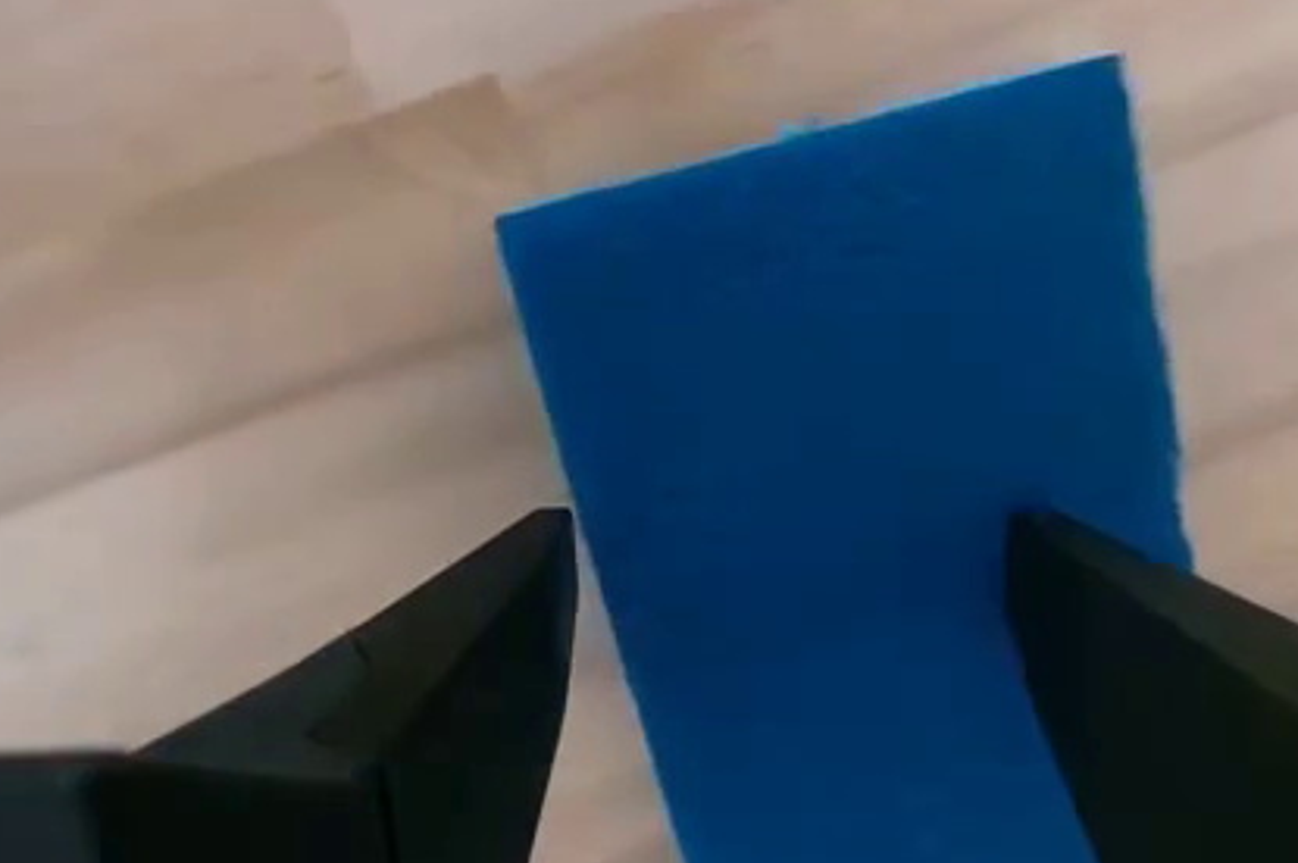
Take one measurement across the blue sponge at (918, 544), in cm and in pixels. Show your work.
Real size ≈ 6.1 cm
Edges: (615, 623), (1173, 479)
Size in pixels = sqrt((1173 - 615)^2 + (623 - 479)^2) = 576 px
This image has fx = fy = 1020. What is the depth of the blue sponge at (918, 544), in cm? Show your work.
Distance from the camera = focal length * real size / size in pixels = 1020 * 6.1 / 576 = 10.8 cm
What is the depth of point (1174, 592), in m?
0.08
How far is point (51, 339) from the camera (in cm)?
10.4
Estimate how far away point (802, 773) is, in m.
0.11
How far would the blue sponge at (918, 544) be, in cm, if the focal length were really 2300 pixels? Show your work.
Distance from the camera = focal length * real size / size in pixels = 2300 * 6.1 / 576 = 24.4 cm
